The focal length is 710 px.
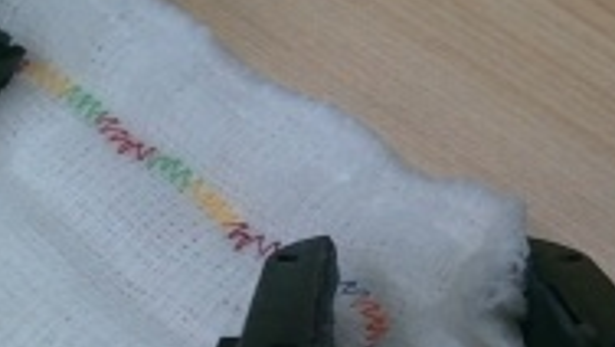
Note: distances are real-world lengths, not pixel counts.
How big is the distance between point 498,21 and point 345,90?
0.034 m

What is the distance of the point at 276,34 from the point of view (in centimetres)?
14.6

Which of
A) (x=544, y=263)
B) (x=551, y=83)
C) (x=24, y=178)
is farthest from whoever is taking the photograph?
(x=551, y=83)

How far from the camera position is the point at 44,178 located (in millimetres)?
108

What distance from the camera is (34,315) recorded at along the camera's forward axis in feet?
0.319

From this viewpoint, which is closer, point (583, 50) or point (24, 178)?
point (24, 178)

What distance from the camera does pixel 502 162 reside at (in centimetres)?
12.5

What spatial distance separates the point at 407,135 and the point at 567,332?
6.4 cm

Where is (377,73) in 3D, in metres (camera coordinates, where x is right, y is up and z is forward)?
(0.014, 0.019, 0.138)

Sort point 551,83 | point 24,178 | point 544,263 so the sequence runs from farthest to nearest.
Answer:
point 551,83 > point 24,178 > point 544,263

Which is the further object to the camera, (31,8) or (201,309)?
(31,8)

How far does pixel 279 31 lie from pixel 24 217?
65 millimetres

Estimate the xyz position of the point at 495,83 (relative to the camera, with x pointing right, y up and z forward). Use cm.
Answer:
(3.6, 1.7, 13.4)

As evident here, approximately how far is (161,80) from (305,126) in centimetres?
2.6

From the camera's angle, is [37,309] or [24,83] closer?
[37,309]

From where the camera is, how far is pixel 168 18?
0.128 meters

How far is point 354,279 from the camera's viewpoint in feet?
0.313

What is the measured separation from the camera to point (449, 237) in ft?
0.315

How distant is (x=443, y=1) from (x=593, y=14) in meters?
0.029

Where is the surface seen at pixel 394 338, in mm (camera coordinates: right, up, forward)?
(11, -21, 89)

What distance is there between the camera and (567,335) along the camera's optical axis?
0.235ft

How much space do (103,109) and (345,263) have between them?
4.7 cm

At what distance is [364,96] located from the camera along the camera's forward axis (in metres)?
0.136
